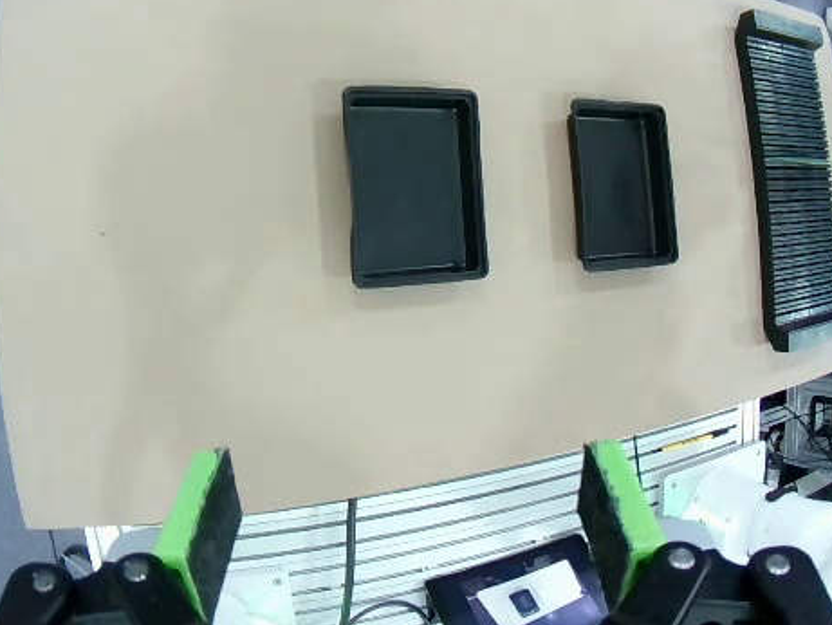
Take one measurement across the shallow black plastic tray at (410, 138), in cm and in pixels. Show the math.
True size ≈ 12.9 cm
Edge pixels: (351, 188), (480, 180)
Apparent size = √((480 − 351)² + (188 − 180)²) = 129 px
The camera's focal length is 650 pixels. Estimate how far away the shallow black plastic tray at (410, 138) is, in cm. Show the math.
Distance from the camera = focal length × true size / apparent size = 650 × 12.9 / 129 = 65.0 cm
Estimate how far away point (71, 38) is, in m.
0.530
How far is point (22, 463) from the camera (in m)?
0.512
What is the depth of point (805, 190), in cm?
83.4
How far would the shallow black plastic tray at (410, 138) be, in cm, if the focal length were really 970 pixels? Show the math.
Distance from the camera = focal length × true size / apparent size = 970 × 12.9 / 129 = 97.0 cm
